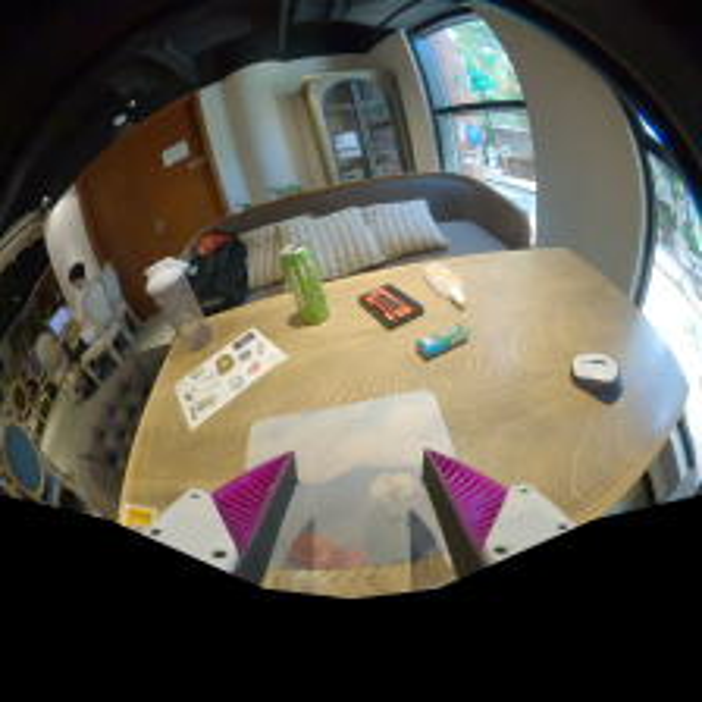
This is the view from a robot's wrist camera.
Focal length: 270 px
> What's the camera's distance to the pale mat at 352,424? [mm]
345 mm
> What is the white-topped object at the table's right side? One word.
Mouse
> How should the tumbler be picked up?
Grip it gently around the middle and keep it upright in case there is liquid inside.
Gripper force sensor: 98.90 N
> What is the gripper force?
The gripper force is 98.90 N.
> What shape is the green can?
The green can is a cylinder.
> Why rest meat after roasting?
Resting lets the juices settle back through the meat so it stays moist when cut.
